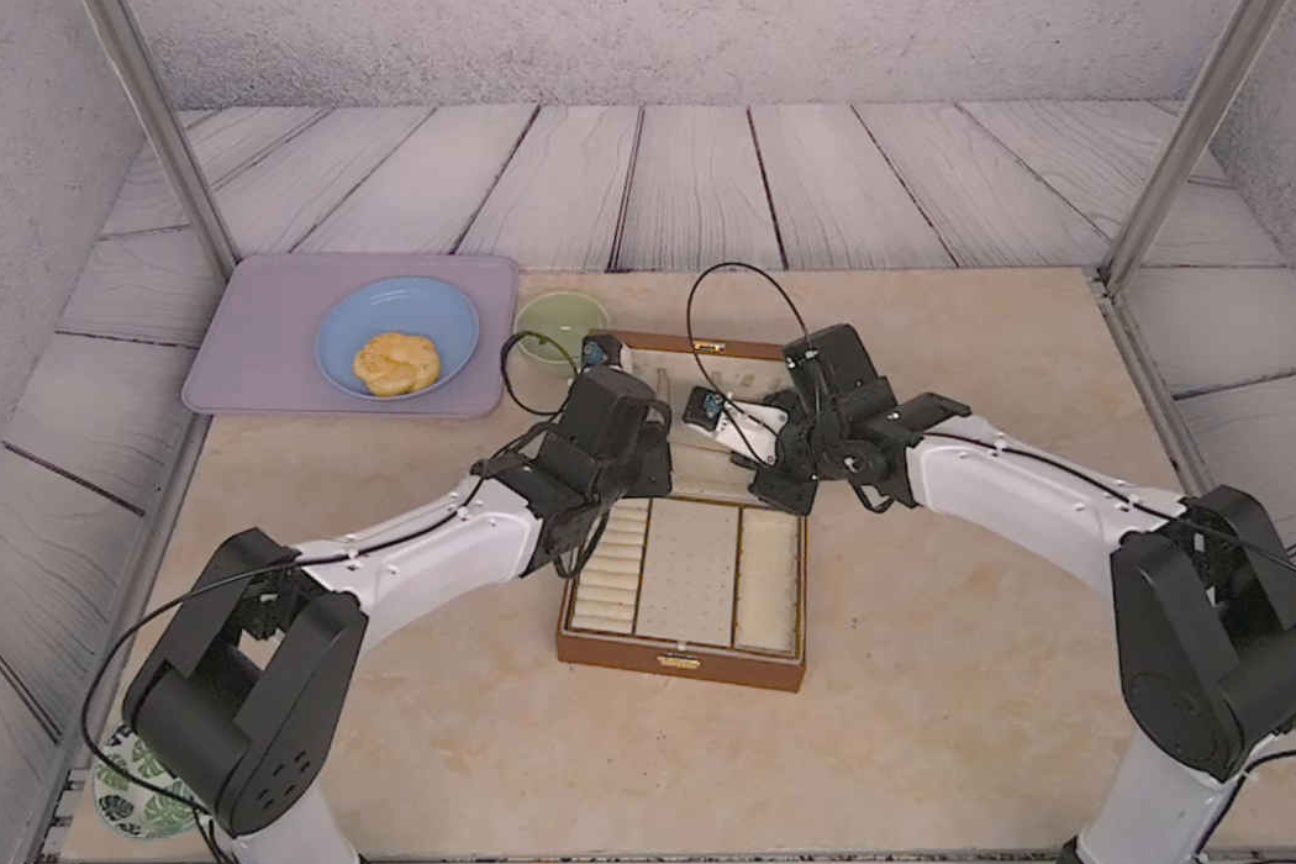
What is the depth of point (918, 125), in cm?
109.5
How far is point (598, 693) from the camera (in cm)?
87.7
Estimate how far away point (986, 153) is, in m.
1.130
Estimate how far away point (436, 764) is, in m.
0.843
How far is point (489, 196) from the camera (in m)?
1.175
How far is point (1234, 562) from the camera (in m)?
0.520
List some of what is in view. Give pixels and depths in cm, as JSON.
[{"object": "thin silver jewelry chain", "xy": [437, 660], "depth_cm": 90.3}, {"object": "lavender rectangular tray", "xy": [280, 303], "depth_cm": 120.5}, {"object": "yellow bread pastry", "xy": [393, 363], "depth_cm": 109.6}, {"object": "blue plate", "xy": [389, 303], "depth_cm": 119.0}]
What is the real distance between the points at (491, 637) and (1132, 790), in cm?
56.3
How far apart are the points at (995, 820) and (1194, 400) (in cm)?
58.5
